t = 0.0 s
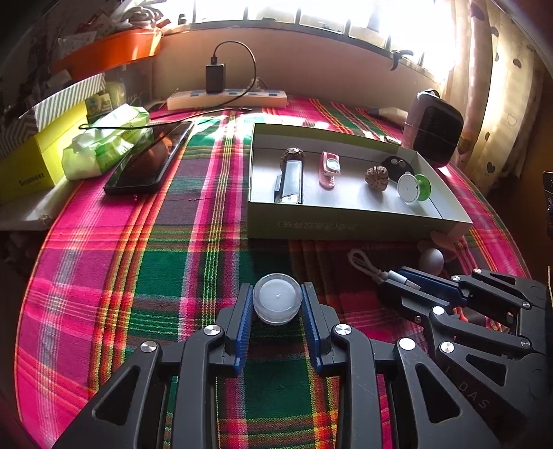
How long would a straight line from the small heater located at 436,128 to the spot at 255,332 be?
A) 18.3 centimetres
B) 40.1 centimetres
B
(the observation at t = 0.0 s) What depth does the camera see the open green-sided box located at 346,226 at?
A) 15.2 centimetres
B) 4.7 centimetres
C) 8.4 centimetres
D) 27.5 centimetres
A
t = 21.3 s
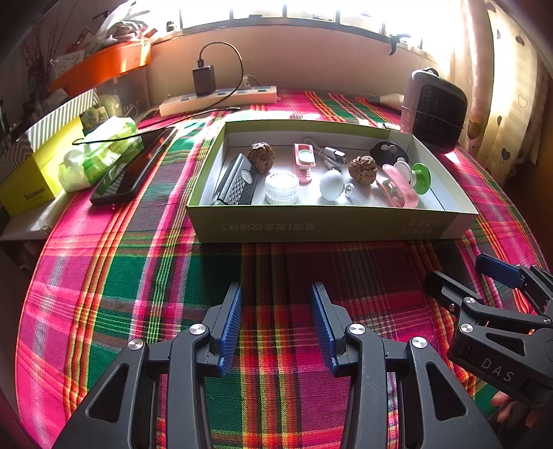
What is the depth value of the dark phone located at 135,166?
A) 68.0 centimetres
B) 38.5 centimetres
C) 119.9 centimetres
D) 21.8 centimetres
D
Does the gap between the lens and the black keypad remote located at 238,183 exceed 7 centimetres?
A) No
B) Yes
B
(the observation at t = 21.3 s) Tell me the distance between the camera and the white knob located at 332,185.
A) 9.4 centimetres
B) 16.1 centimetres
B
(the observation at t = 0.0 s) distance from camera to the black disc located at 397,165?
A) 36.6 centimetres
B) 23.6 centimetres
B
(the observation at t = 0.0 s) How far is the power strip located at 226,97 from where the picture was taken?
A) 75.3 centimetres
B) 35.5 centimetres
B
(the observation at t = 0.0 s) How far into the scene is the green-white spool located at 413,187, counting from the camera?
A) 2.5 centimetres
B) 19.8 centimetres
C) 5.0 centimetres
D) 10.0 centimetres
B
